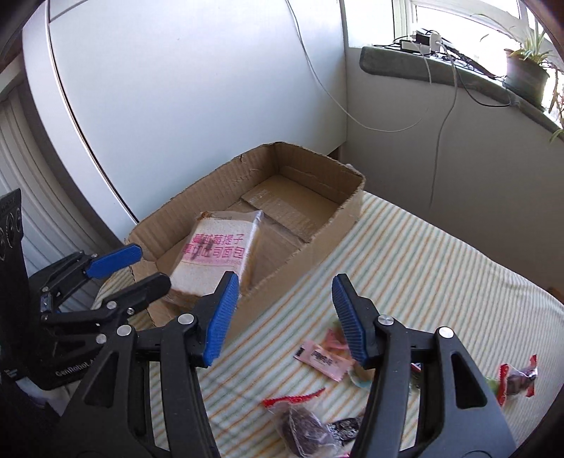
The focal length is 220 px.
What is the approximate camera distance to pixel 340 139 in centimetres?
62.7

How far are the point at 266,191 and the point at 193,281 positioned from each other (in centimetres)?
17.5

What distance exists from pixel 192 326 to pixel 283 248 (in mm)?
185

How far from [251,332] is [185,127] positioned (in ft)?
0.94

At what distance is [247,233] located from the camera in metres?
0.22

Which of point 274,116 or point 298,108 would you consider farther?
point 298,108

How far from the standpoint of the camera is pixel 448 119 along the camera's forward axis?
36.3 centimetres

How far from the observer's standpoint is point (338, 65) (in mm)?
450

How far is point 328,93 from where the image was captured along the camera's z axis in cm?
47.8

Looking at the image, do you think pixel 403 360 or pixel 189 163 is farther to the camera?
pixel 189 163

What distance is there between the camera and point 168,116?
9.78 inches

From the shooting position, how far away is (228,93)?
0.30 m

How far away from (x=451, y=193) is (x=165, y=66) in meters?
0.69

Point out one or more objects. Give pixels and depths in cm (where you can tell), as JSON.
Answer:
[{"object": "striped cloth", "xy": [441, 275], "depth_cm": 19.5}, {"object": "pink sachet", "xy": [321, 359], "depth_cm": 16.2}, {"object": "box", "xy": [338, 218], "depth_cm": 20.4}, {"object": "dark wrapped snack", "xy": [303, 428]}]

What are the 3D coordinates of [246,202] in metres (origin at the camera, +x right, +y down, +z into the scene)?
(-0.052, -0.029, 0.311)

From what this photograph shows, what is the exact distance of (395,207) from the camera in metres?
0.27

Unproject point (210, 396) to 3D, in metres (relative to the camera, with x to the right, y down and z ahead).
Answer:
(-0.067, 0.162, 0.145)

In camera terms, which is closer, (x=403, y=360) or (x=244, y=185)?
(x=403, y=360)
